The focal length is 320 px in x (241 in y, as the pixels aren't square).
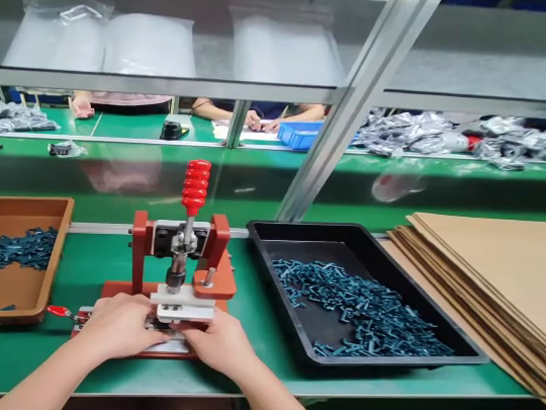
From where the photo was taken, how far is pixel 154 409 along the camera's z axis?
28.35 inches

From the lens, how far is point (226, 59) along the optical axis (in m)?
0.572

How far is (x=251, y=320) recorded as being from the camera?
0.515 m

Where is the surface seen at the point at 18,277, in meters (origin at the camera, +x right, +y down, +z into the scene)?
(-0.422, 0.153, 0.424)

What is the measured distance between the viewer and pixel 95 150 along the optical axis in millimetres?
1441

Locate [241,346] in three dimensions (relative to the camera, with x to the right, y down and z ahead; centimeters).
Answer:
(-3.1, 22.5, 36.5)

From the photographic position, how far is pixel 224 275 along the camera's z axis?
39.7cm

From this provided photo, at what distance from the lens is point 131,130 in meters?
1.465

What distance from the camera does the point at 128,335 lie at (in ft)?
1.010

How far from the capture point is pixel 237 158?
4.114 ft

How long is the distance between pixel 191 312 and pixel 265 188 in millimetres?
1443

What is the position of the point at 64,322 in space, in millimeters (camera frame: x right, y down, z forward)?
(-301, 228, 379)

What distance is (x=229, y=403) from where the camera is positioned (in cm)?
48.8

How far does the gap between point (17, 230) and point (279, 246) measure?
1.882ft
